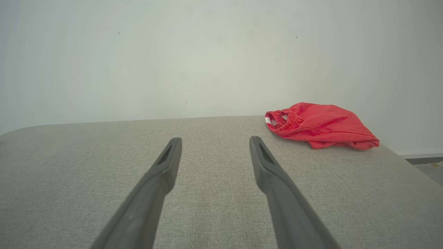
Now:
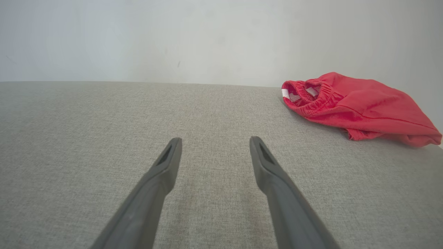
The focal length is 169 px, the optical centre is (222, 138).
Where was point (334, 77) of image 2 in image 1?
[301, 106]
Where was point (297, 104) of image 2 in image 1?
[276, 127]
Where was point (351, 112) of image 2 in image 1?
[310, 130]
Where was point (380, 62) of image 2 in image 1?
[346, 87]
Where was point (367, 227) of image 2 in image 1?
[316, 198]
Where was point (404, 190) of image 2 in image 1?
[346, 177]
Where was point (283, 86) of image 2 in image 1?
[265, 115]
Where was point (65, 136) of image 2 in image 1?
[120, 159]
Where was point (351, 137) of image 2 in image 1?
[312, 147]
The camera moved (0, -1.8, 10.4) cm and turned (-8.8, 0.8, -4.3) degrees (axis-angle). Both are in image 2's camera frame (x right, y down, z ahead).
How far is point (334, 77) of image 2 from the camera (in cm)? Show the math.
Same point in image 1: (301, 106)
Lens distortion: small
With the camera's turn undone = (301, 106) rotated by (8.8, -0.8, 4.3) degrees = (304, 85)
Shift in x = 304 - 334 = -30 px
Pixels from centre = 304 - 222 = 82 px
Depth = (focal length * move right - pixels from centre * move ahead) / shift = (169 * 0 - 82 * 10.4) / (-30) = (0 - 852.8) / (-30) = -852.8 / (-30) = 28.4 cm
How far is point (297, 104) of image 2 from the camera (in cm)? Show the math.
Same point in image 1: (276, 127)
Lens distortion: small
With the camera's turn undone = (276, 127) rotated by (8.8, -0.8, 4.3) degrees = (276, 105)
Shift in x = 276 - 297 = -21 px
Pixels from centre = 276 - 222 = 54 px
Depth = (focal length * move right - pixels from centre * move ahead) / shift = (169 * 0 - 54 * 10.4) / (-21) = (0 - 561.6) / (-21) = -561.6 / (-21) = 26.7 cm
